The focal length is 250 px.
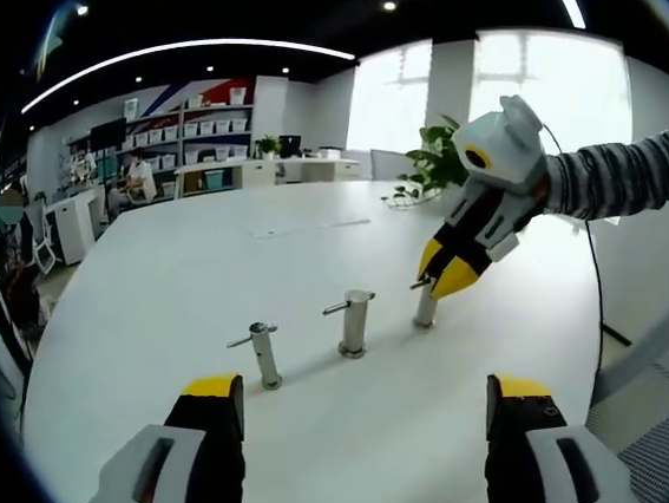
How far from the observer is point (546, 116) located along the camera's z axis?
149.3 cm

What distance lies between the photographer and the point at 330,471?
0.12 m

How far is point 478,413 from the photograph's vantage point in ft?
0.49

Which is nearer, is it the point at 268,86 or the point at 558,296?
the point at 558,296

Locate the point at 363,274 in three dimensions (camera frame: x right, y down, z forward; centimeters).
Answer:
(4.4, 3.4, 36.8)

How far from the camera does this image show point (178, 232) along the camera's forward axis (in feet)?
1.69

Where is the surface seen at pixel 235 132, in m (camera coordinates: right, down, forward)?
(-2.028, -2.389, 4.358)

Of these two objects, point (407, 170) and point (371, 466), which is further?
point (407, 170)

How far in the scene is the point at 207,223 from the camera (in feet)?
1.86

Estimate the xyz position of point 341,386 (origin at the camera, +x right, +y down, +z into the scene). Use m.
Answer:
(0.004, 0.112, 0.187)

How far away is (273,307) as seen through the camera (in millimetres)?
284

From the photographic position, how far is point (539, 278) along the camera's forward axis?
15.10 inches

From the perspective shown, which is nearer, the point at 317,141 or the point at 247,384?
the point at 247,384

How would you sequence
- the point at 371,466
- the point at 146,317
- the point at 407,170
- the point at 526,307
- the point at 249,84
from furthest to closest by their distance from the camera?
1. the point at 249,84
2. the point at 407,170
3. the point at 526,307
4. the point at 146,317
5. the point at 371,466

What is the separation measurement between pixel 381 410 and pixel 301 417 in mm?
63

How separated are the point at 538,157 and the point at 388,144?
3.76 m

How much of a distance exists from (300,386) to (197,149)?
17.118 feet

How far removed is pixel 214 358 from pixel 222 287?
0.13 m

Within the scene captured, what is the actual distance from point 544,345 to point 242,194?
0.98m

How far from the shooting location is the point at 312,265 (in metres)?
0.39

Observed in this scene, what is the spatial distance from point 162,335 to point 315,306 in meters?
0.19

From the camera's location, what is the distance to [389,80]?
3240 mm

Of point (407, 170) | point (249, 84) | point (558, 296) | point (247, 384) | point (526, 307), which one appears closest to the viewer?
point (247, 384)
